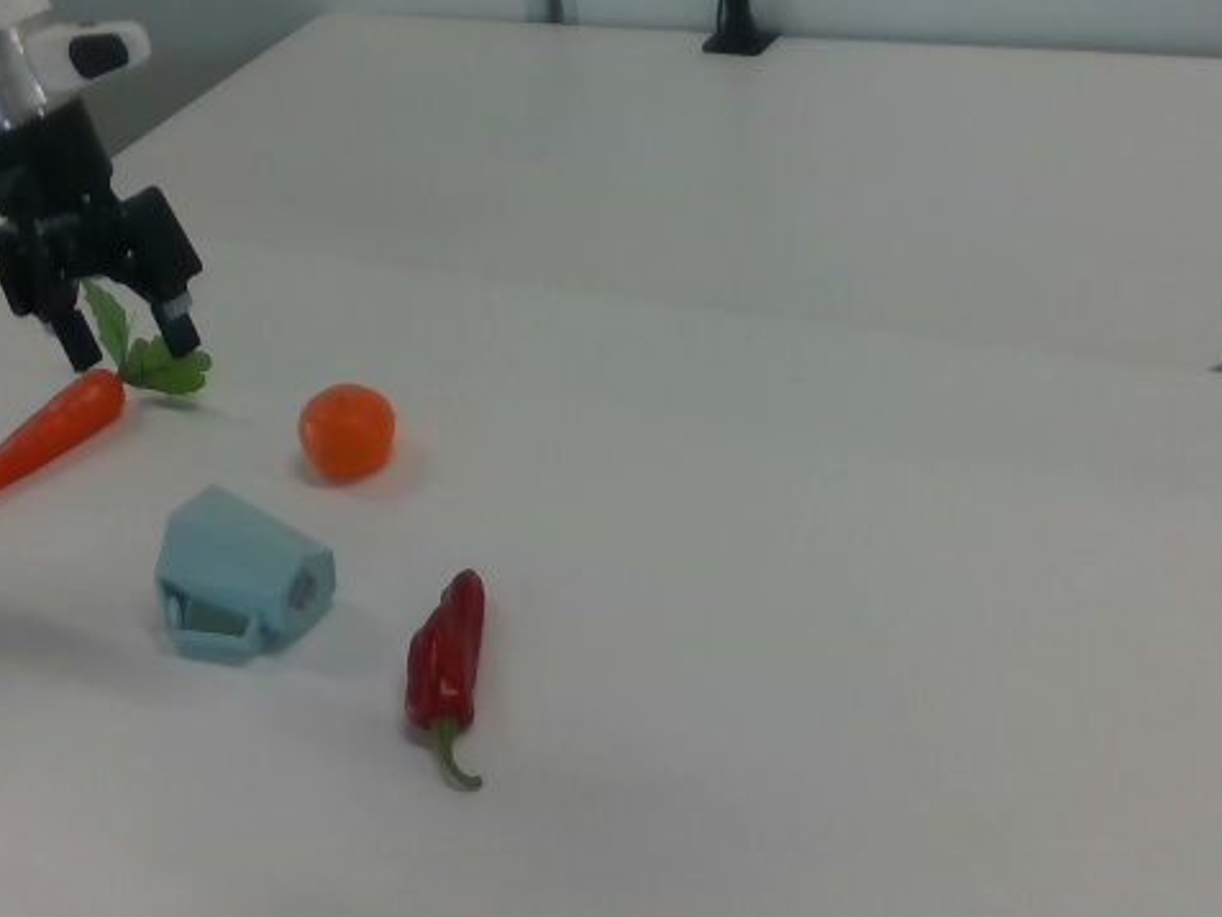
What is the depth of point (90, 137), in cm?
93.6
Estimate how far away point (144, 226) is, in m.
0.919
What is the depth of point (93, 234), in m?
0.941
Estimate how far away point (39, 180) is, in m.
0.915
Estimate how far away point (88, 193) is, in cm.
92.9
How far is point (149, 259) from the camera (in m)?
0.927
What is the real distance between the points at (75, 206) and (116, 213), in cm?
2.6
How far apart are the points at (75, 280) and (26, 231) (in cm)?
4.3
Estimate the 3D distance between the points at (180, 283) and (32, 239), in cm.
11.0
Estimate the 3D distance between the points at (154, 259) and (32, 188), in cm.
8.2
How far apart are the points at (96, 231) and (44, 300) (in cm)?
8.2
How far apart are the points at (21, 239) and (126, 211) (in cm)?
10.3
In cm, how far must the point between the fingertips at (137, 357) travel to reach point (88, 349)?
4.4
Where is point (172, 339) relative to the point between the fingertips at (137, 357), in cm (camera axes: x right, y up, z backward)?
3.2, 1.1, 4.0
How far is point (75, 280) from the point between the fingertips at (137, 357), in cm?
6.3
